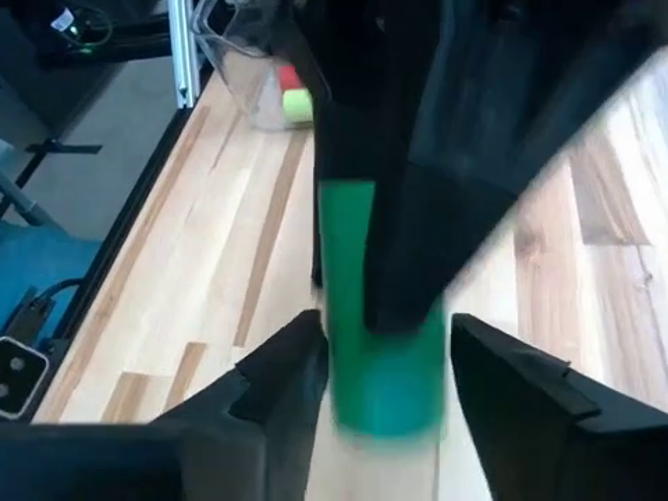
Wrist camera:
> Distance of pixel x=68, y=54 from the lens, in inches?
24.0 inches.
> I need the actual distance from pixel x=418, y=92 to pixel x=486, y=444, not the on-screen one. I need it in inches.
2.5 inches.
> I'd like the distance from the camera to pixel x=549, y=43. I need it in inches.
3.1 inches.
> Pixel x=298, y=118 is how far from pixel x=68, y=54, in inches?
15.6 inches.
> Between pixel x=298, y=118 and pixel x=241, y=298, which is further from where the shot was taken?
Pixel x=298, y=118.
